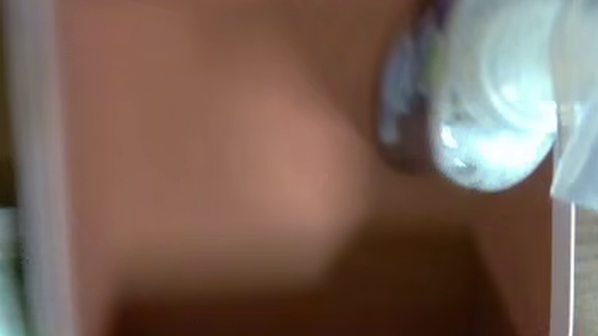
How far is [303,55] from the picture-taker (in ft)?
0.985

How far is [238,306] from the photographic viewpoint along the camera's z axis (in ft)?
0.996

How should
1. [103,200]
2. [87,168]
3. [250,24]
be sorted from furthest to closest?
[250,24] → [103,200] → [87,168]

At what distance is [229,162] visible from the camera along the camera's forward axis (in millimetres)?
300

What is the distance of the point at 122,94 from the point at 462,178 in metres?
0.179

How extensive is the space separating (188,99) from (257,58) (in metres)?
0.042

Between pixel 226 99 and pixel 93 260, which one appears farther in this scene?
pixel 226 99

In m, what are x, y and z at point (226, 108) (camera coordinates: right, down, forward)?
(-0.039, -0.032, 0.299)

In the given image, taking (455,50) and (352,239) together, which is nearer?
(455,50)

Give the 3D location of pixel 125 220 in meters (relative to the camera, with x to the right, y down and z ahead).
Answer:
(-0.093, 0.028, 0.295)

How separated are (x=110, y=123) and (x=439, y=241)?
0.188 meters

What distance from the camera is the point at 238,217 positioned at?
0.301m

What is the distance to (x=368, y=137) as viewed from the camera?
0.305 m

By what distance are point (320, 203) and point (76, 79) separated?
140 millimetres

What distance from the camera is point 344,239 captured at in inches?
12.06

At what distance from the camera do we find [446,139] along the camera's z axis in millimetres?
204

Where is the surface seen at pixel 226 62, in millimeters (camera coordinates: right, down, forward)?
(-39, -56, 296)

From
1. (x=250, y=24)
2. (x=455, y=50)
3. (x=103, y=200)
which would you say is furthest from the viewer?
(x=250, y=24)

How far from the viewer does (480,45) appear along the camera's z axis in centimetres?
18.7

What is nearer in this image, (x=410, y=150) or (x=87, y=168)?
(x=87, y=168)

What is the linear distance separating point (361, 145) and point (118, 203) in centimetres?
13.4

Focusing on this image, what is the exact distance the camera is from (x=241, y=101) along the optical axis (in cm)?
29.9

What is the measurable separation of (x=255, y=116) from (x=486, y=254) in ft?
0.474
